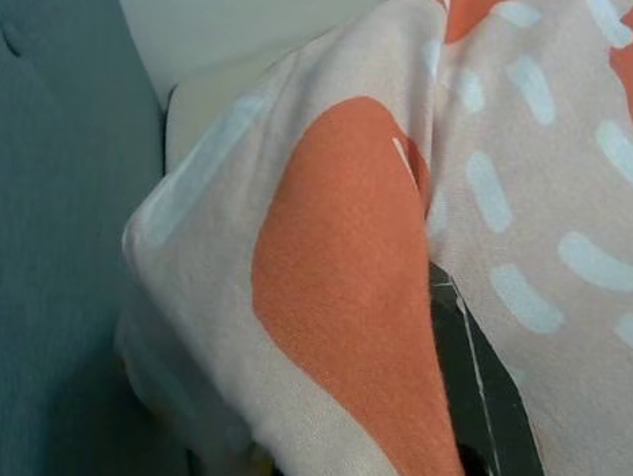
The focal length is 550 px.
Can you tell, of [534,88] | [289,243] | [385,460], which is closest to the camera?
[385,460]

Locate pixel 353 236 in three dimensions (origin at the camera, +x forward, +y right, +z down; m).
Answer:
(0.082, 0.005, 0.000)

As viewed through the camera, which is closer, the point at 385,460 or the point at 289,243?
the point at 385,460

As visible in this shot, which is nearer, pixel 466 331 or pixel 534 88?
pixel 466 331

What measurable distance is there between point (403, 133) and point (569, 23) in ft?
0.195

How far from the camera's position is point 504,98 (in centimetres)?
11.7

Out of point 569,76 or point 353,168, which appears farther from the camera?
point 569,76

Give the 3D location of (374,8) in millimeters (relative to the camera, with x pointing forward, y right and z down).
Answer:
(122, 13, -52)

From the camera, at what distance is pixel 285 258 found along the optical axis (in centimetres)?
8.2

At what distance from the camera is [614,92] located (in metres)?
0.118

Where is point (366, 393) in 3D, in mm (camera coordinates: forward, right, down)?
(68, 6, 19)

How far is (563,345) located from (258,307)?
0.160 ft

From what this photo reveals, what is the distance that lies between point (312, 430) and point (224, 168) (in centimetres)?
5.3

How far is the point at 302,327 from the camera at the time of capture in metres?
0.075

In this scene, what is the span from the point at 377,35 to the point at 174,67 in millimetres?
822

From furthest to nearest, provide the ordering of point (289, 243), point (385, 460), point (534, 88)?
point (534, 88), point (289, 243), point (385, 460)

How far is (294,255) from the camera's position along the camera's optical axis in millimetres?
82

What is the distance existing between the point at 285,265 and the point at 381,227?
0.016m

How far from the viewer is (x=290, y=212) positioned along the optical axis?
8.7cm

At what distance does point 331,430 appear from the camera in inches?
2.61

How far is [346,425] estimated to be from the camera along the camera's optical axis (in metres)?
0.066

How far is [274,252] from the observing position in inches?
3.29

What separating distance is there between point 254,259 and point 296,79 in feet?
0.144
